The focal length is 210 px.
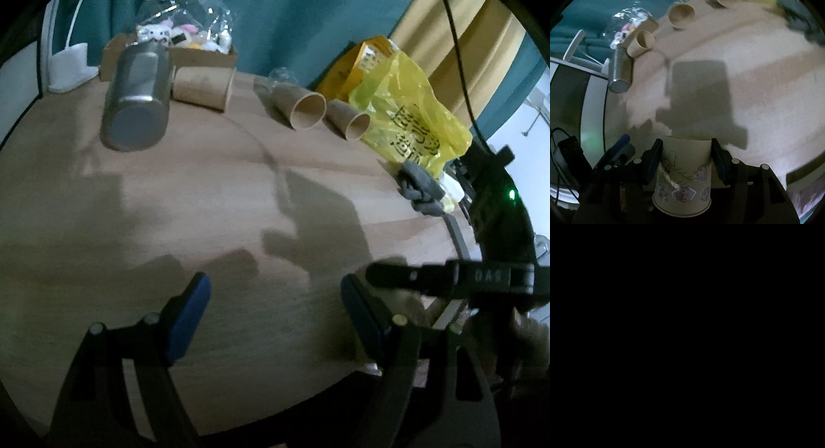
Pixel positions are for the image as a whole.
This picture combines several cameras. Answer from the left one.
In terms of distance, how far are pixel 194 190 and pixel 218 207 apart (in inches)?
1.16

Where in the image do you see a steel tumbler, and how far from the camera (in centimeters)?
(137, 100), 13.4 centimeters

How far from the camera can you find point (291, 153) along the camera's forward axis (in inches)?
11.33

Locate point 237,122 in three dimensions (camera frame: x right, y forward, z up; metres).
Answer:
(-0.053, 0.282, 0.148)

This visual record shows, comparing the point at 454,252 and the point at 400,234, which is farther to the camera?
the point at 454,252

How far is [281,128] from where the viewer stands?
0.318 metres

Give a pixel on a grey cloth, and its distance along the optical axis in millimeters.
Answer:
[419,189], 381 millimeters

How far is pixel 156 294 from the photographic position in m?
0.130

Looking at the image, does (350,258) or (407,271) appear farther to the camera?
(350,258)

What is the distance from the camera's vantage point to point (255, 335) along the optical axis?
0.472 ft

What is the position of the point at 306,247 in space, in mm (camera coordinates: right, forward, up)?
(33, 209, -24)

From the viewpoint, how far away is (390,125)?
413 mm

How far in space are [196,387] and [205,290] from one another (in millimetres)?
77

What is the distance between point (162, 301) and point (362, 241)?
0.748 feet

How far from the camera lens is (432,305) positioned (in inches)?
9.73

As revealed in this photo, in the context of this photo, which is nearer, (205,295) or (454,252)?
(205,295)

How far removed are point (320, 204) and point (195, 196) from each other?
14.6 centimetres

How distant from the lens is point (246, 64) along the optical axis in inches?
16.58

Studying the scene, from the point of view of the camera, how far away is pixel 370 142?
43.8 centimetres

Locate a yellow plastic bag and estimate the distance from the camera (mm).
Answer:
(408,110), 392 mm
